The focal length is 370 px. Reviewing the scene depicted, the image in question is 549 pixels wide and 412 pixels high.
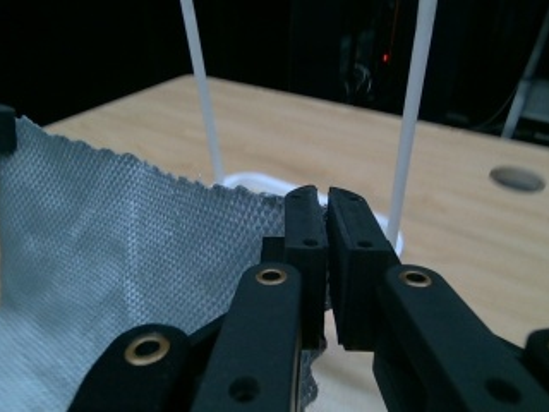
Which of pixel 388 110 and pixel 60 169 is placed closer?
pixel 60 169

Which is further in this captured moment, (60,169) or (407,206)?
(407,206)

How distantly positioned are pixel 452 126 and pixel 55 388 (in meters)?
2.049

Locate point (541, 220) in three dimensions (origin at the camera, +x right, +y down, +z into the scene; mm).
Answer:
(226, 12, 303)

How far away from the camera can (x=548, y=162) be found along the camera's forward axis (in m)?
0.377

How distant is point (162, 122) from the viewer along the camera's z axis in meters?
0.514

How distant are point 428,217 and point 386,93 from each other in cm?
181.4

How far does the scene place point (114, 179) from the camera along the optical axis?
0.594ft

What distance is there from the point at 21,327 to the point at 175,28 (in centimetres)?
139.4

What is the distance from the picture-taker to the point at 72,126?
523 millimetres

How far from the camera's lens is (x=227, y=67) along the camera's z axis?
1530mm

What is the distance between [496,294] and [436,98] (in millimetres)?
1430

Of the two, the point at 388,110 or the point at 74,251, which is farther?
the point at 388,110

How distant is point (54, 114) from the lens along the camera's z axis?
1.170m

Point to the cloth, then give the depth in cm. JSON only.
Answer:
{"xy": [117, 249], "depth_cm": 18.3}

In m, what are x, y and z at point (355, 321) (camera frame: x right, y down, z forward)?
(0.018, 0.025, 0.080)

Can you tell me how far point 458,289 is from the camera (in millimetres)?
250

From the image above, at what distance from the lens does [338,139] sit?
444mm
